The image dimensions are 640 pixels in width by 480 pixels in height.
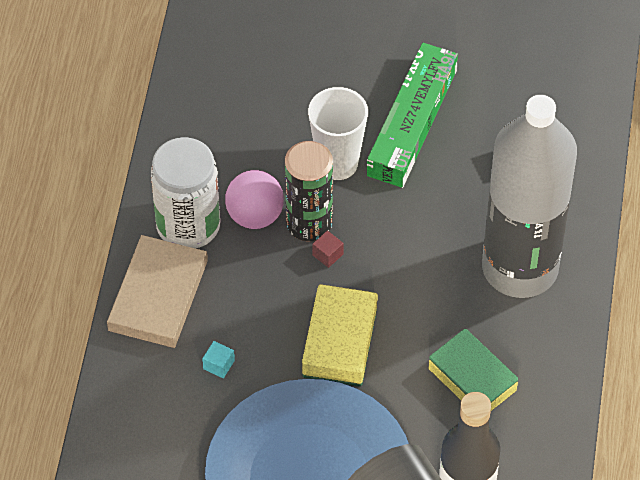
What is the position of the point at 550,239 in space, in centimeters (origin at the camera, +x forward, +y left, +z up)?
(269.4, -25.2, 0.1)

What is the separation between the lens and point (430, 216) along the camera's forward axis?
284.4cm

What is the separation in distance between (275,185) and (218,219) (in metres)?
0.08

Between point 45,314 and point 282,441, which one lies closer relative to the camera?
point 282,441

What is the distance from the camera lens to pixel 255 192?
9.133ft

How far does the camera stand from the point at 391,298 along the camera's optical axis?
2785mm

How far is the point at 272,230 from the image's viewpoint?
283.4cm

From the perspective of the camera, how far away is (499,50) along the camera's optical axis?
2971 mm

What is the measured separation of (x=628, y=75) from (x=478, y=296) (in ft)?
1.19

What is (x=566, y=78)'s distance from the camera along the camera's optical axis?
2.95 metres

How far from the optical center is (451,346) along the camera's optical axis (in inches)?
107.11

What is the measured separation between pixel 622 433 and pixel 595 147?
0.73m

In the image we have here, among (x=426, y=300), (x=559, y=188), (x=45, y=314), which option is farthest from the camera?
(x=45, y=314)

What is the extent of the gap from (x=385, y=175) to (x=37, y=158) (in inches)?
40.69

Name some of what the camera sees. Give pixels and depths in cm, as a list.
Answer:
- box (157,291): 276.5 cm
- block (327,249): 279.0 cm

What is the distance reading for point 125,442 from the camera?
8.818 feet

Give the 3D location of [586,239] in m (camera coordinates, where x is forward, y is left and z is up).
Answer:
(2.827, -0.306, 0.001)

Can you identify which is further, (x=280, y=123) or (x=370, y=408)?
(x=280, y=123)
